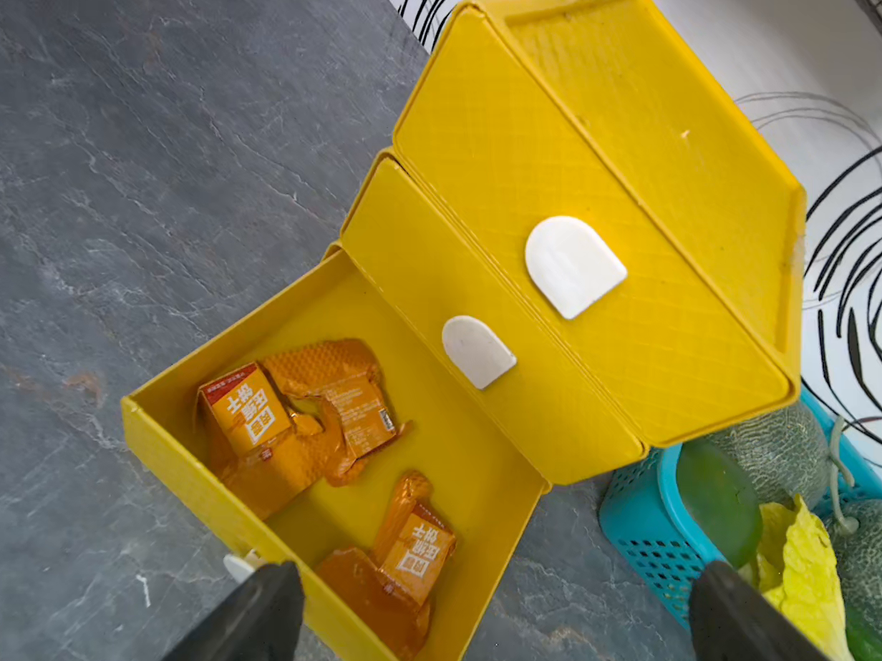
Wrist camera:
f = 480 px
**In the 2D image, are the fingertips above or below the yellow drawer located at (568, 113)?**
Below.

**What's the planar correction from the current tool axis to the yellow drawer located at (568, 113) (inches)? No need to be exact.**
Right 1 in; up 3 in.

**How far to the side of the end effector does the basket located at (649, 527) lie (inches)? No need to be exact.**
Right 4 in.

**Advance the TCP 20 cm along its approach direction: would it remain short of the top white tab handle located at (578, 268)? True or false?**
False.

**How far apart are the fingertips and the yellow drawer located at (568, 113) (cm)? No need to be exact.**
15 cm.

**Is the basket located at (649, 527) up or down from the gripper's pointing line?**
Down.

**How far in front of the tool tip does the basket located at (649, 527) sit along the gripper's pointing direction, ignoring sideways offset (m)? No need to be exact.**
0.18 m.

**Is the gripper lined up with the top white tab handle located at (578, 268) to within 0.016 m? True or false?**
False.

